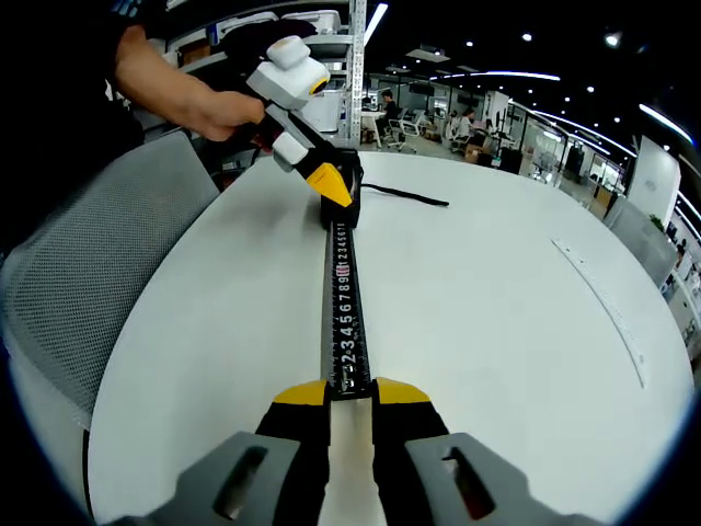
Give me the range from the camera to the spot at [532, 301]. (Unit: m) approximately 0.188 metres
In the actual world, the spot at [532, 301] is how far from the spot at [345, 392] in m? approximately 0.207 metres
the camera and the spot at [428, 129] more than 2 metres apart? Yes or no? yes
